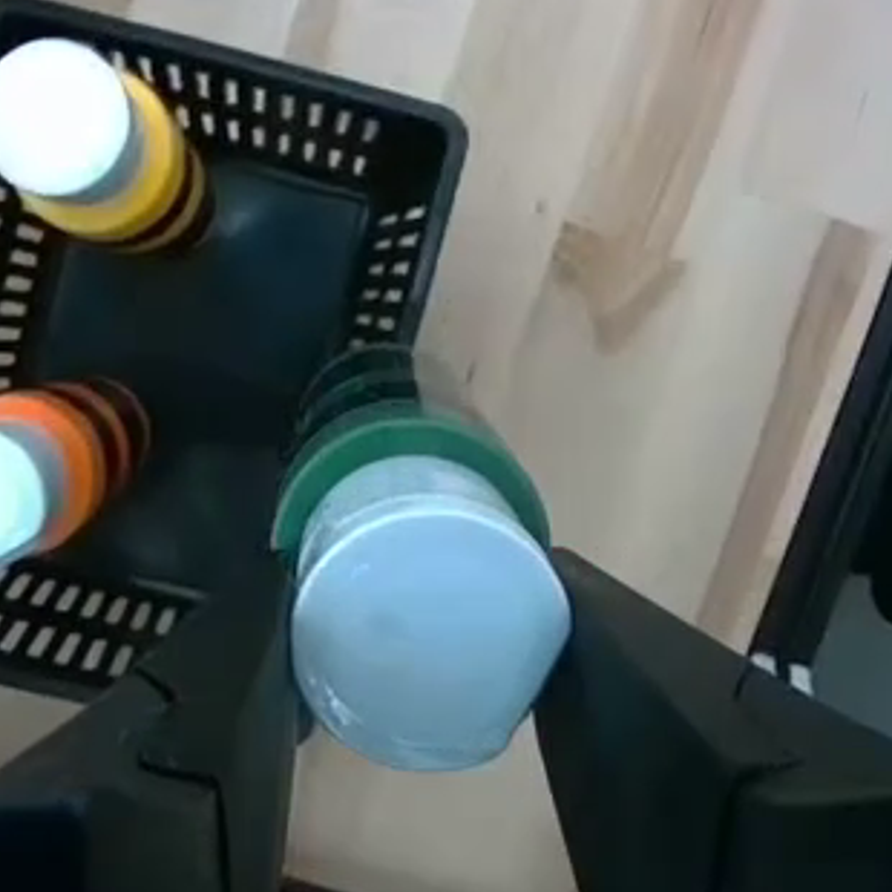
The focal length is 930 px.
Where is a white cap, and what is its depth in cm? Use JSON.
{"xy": [50, 99], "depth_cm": 15.8}
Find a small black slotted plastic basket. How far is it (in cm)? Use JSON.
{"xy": [211, 326], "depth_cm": 26.1}
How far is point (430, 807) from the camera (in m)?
0.280
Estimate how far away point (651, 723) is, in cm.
7.2
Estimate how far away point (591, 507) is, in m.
0.273
